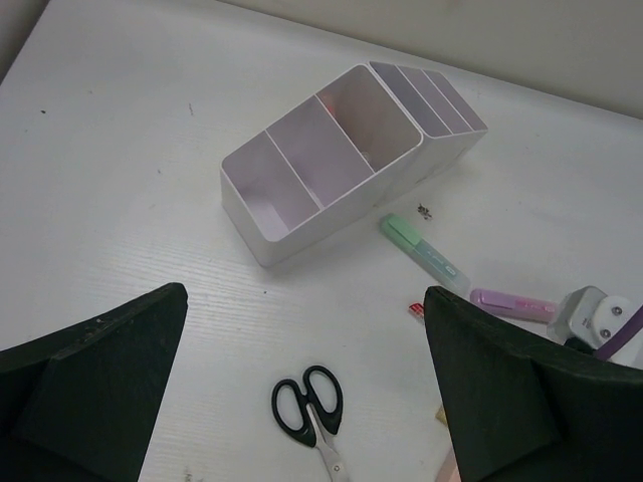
To center the gripper on the pale lilac organizer at (385, 126), go left or right? Reply in plain English.

Right, as far as I can tell.

Along the tool's pointing axis, how far past the tip is the pale lilac organizer at (385, 126)? A rough figure will do. Reply in plain English.

About 9 inches.

